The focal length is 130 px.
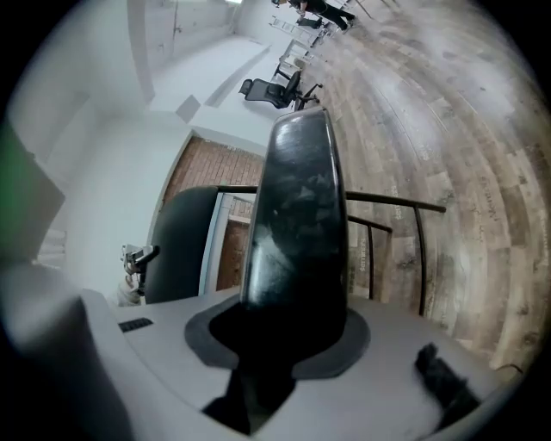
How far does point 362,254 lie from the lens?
0.635m

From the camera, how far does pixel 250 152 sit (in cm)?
164.2

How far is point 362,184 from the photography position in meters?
0.715

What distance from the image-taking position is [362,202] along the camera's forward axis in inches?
27.52

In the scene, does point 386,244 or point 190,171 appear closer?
point 386,244

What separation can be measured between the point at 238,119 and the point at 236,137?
330mm

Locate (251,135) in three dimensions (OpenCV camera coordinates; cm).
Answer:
(-34.0, -107.4, 148.0)

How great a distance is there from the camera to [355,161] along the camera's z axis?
2.589ft

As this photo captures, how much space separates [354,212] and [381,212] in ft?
0.599

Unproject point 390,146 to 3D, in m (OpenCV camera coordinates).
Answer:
(0.639, -0.417, 0.550)

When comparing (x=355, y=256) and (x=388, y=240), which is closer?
(x=388, y=240)

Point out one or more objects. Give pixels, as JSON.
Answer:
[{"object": "broad seat panel", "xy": [298, 207]}, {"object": "backrest", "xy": [177, 245]}]

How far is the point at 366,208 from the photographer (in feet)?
2.206

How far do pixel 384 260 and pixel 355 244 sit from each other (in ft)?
0.654

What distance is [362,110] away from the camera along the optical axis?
74.2 centimetres

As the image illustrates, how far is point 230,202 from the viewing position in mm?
663

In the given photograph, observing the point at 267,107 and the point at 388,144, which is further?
the point at 267,107

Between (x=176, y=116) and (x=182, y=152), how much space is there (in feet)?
1.429
